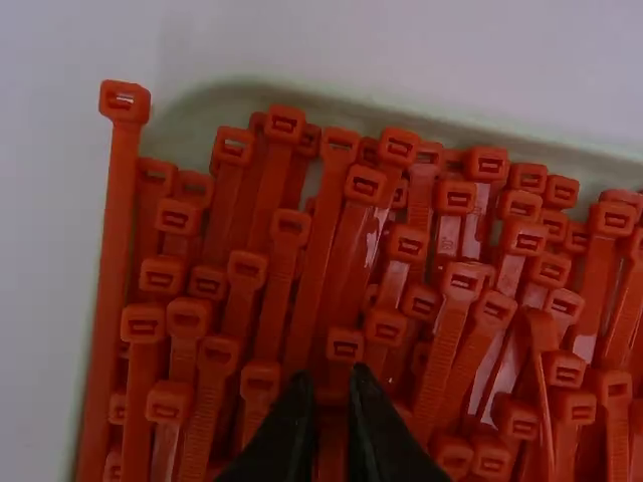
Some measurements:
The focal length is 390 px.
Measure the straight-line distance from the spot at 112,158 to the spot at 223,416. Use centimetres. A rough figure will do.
approx 7 centimetres
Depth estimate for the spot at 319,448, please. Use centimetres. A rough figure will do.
Roughly 9 centimetres.
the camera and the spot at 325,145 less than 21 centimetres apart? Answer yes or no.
yes
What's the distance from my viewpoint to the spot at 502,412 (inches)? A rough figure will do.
I'd say 4 inches.
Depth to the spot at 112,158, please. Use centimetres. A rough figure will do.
That's 9 centimetres.
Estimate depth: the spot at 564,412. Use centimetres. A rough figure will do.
9 centimetres.
